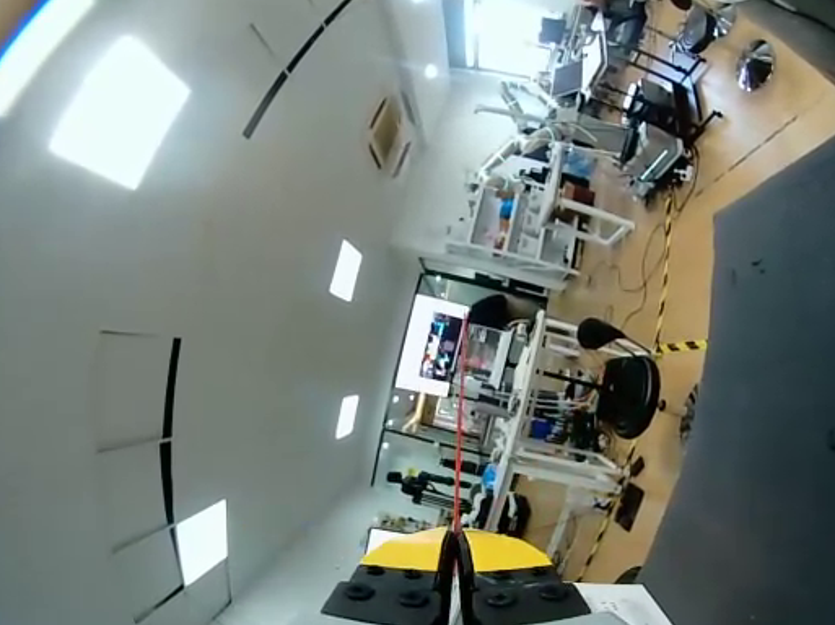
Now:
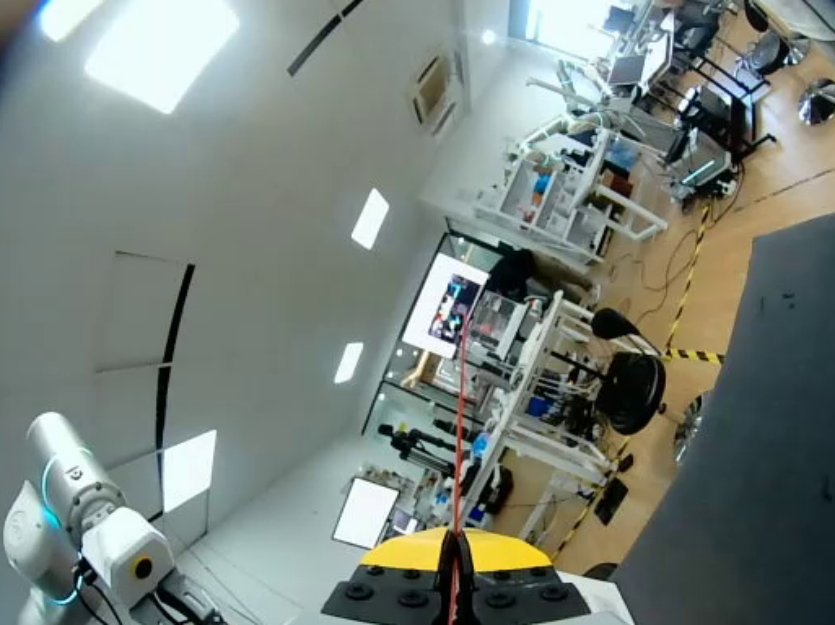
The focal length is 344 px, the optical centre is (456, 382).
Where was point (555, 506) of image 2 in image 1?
[575, 523]
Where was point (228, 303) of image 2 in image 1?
[219, 372]
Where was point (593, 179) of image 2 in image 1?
[554, 194]
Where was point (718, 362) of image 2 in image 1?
[706, 346]
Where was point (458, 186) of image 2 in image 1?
[426, 225]
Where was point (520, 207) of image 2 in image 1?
[489, 235]
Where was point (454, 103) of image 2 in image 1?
[409, 142]
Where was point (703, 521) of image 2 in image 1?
[717, 504]
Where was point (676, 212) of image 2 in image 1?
[640, 210]
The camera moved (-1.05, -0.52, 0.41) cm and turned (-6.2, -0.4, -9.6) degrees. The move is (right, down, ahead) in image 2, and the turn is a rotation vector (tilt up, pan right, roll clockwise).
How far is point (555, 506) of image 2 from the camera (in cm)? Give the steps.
In image 1: (575, 523)
Lens distortion: too large to triangulate
Estimated depth ≈ 234.6 cm
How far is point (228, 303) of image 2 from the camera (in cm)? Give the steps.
In image 1: (219, 372)
Lens distortion: too large to triangulate
Estimated depth ≈ 189.3 cm
